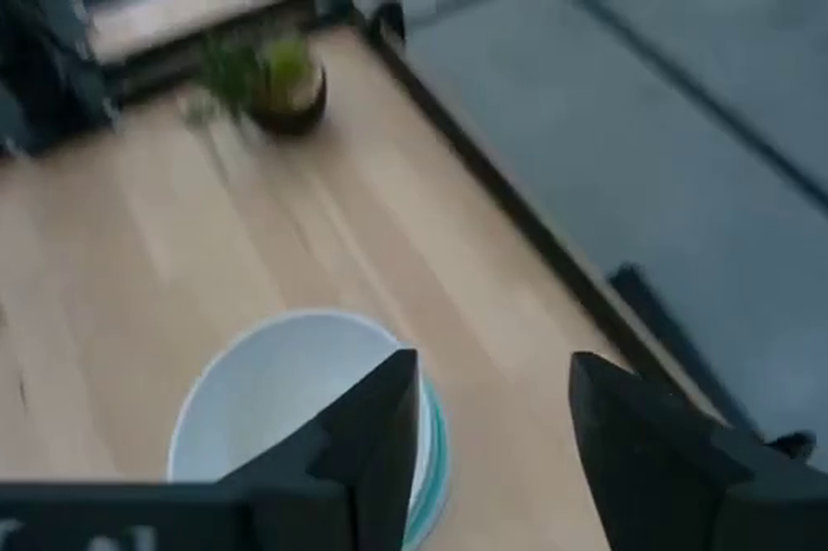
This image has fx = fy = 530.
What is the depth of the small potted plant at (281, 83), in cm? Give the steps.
Actual size ≈ 12.3 cm
Endpoints: (201, 72), (325, 90)
Size in pixels = √((325 − 201)² + (90 − 72)²) = 125 px
Distance from the camera = focal length × actual size ÷ size in pixels = 530 × 12.3 ÷ 125 = 52.2 cm
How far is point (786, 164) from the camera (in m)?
1.775
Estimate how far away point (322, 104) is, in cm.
59.0
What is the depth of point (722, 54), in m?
2.011
